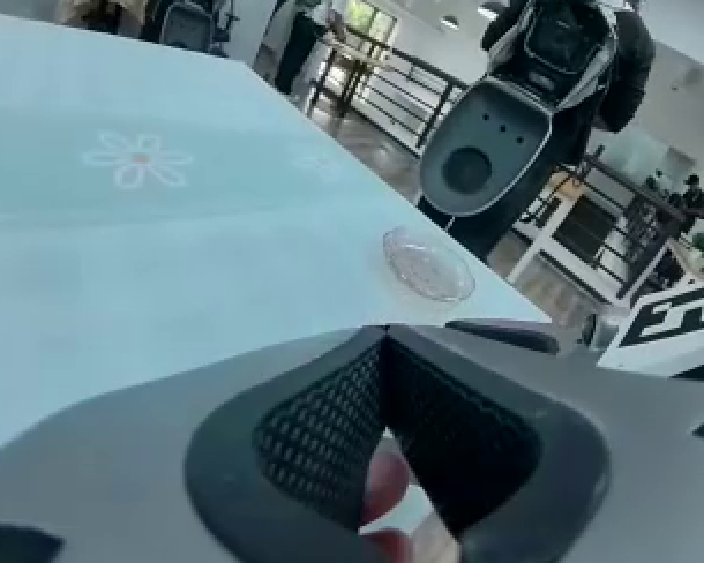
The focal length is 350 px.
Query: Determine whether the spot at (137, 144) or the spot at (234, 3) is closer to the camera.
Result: The spot at (137, 144).
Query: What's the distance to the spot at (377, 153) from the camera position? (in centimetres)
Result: Roughly 311.5 cm.
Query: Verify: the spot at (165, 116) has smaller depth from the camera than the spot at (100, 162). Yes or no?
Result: No.
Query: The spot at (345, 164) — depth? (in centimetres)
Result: Roughly 73.1 cm.
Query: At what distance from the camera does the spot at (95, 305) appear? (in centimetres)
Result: Roughly 28.4 cm.
